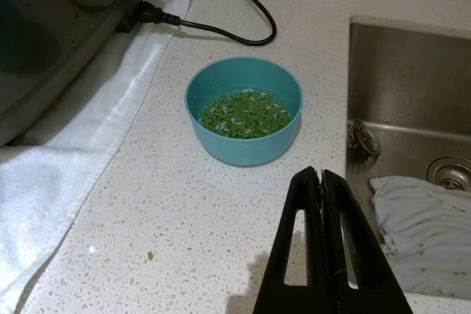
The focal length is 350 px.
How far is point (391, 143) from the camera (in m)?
0.594
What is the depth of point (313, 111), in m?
0.384
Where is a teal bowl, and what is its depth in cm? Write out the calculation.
Location: (234, 74)
Edges: (244, 57), (244, 165)
Apparent span = 165 - 57 = 108 px
Physical span ≈ 10.6 cm
Distance from the camera = focal length * physical span / apparent span = 350 * 10.6 / 108 = 34.4 cm
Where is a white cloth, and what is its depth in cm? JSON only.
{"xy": [13, 190], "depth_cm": 30.6}
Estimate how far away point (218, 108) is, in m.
0.345
